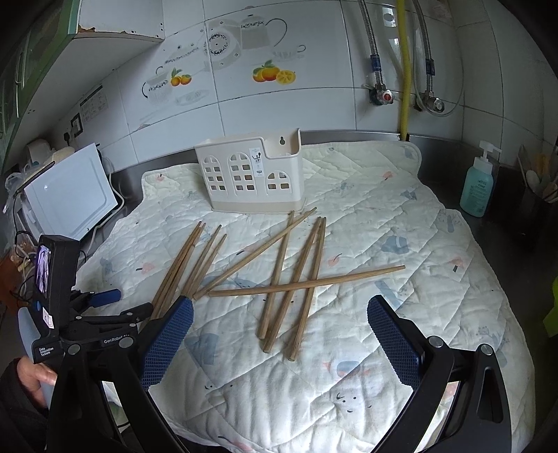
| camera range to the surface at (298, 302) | 231 mm. |
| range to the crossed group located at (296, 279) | 256 mm. |
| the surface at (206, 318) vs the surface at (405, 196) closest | The surface at (206, 318). |
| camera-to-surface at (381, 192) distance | 414 mm. |
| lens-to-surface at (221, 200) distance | 416 mm. |
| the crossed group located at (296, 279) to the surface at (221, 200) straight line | 245 mm. |
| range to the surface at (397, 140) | 425 mm. |
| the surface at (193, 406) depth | 141 mm. |
